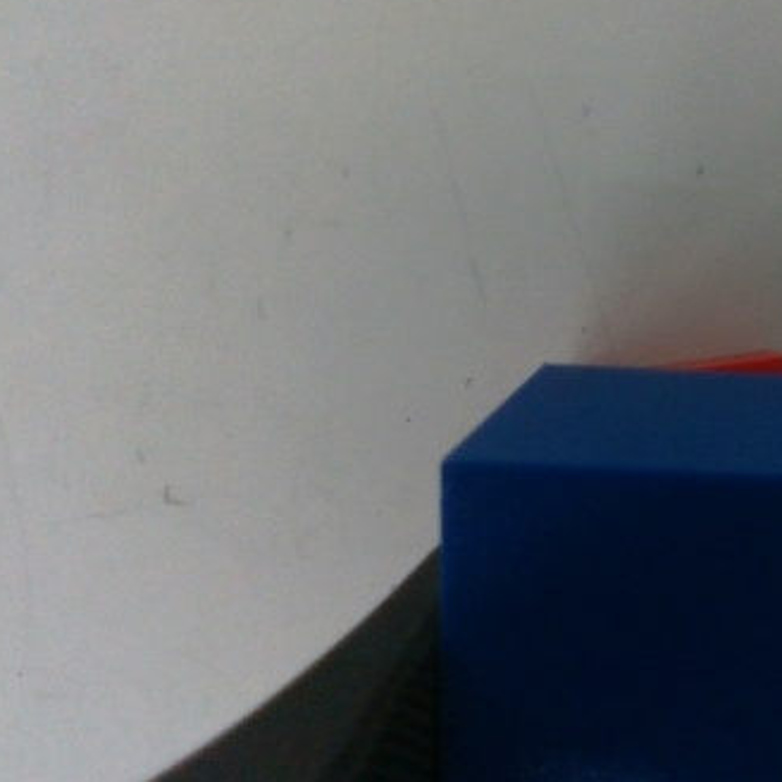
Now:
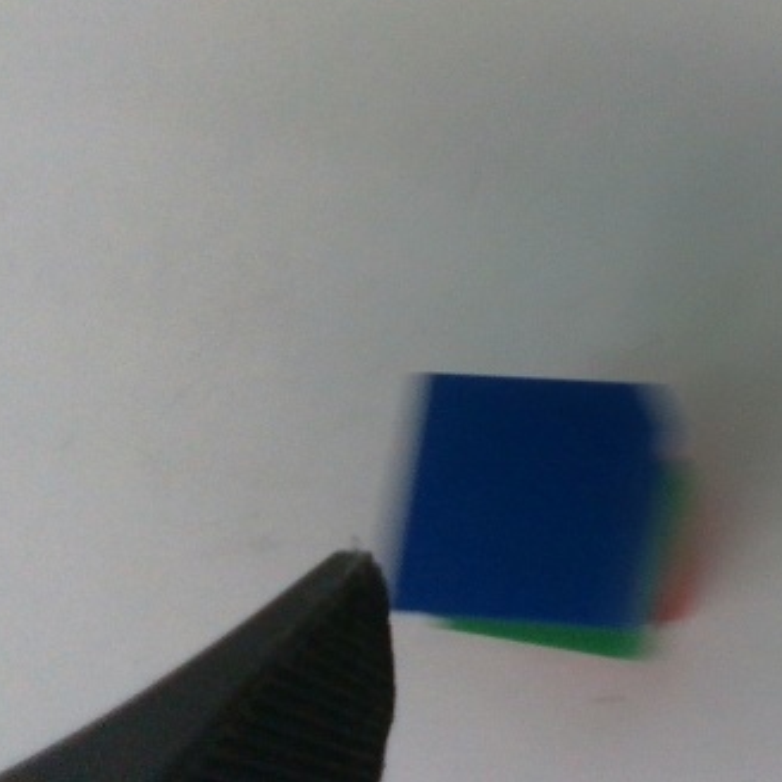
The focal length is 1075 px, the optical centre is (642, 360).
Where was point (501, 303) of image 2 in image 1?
[493, 92]
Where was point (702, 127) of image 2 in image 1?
out of view
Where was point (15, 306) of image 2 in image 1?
out of view
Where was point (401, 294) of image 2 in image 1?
[331, 84]
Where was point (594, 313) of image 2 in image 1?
[639, 100]
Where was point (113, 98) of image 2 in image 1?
out of view
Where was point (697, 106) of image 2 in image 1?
out of view
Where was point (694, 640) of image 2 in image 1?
out of view
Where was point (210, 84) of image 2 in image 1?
out of view
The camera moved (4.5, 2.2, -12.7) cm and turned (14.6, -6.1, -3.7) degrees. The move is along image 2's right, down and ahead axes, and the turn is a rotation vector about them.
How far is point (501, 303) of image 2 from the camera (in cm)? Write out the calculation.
Match in image 1: (493, 92)
Lens distortion: small
Without the rotation = (493, 92) rotated by (-14.6, 6.1, 3.7) degrees = (620, 367)
Parallax in x = 620 - 501 = 119 px
Pixels from centre = 620 - 642 = -22 px
Depth = (focal length * move right - pixels from centre * move ahead) / parallax = (1075 * 4.5 - (-22) * (-12.7)) / 119 = (4837.5 - 279.4) / 119 = 4558.1 / 119 = 38.3 cm
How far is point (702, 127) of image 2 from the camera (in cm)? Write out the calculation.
Match in image 1: out of view, so can't triangulate
Depth: about 39.8 cm
